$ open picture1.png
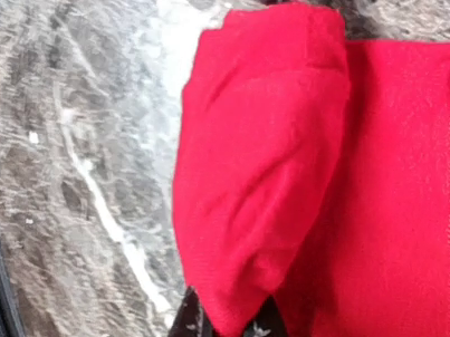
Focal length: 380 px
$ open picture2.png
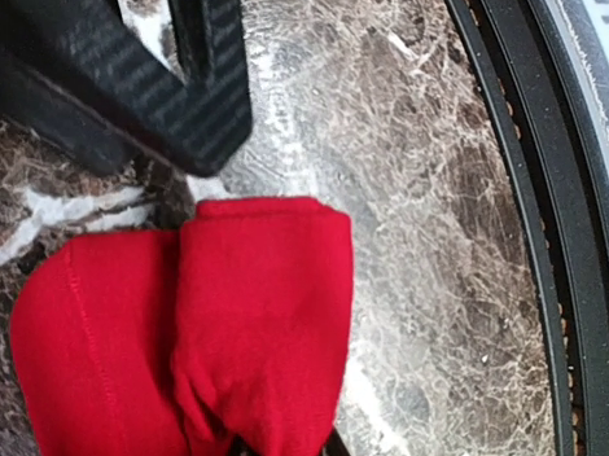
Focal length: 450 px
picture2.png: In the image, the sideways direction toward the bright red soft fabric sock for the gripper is left.
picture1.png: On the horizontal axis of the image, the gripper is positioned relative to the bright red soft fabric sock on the left.
